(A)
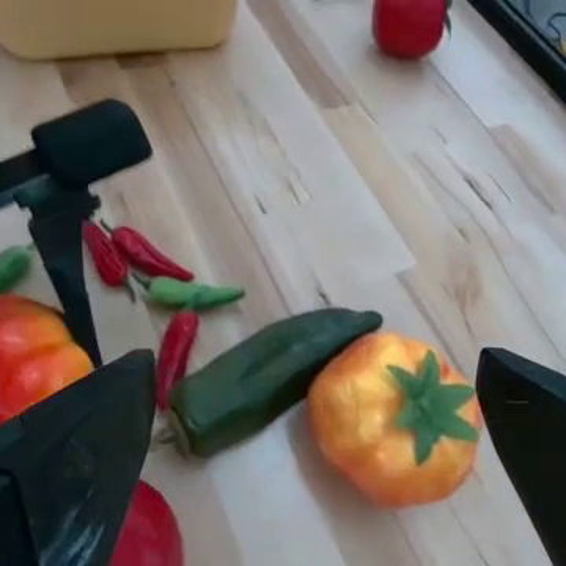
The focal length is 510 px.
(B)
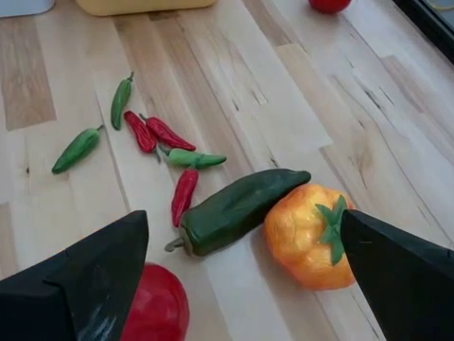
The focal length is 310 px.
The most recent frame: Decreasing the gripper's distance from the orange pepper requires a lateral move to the right.
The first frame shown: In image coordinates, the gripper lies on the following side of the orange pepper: right.
